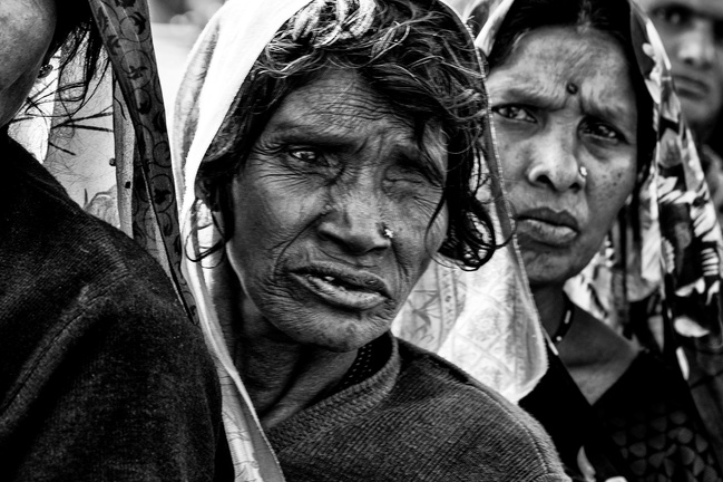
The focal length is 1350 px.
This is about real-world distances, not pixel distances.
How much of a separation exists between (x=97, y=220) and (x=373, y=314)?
1.94 feet

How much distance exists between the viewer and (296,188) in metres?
2.33

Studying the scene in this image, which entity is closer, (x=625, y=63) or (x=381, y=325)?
(x=381, y=325)

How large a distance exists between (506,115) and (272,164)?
893mm

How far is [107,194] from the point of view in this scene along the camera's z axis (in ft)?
7.33

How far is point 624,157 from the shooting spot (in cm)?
317

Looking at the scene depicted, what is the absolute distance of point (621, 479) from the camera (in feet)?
9.80

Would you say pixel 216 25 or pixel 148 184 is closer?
pixel 148 184

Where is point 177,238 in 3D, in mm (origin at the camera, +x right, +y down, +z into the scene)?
(-293, -4, 2143)

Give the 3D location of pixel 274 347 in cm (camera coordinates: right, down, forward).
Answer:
(-16, 19, 244)

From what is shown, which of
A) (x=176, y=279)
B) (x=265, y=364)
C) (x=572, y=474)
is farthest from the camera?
(x=572, y=474)

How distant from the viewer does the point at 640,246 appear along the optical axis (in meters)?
3.52

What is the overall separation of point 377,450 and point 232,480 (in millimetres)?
318

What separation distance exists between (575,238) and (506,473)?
36.7 inches

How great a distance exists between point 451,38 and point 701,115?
2275mm

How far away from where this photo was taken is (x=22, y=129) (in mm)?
2231

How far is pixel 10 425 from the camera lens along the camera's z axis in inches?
67.5

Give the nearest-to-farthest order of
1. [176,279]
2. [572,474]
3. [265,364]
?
[176,279] < [265,364] < [572,474]

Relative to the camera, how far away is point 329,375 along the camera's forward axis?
7.94ft

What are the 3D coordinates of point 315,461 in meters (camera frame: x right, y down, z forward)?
(-0.08, 0.38, 2.31)

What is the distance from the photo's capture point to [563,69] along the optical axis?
309cm

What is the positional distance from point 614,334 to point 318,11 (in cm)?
130

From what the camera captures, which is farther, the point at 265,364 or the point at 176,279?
the point at 265,364
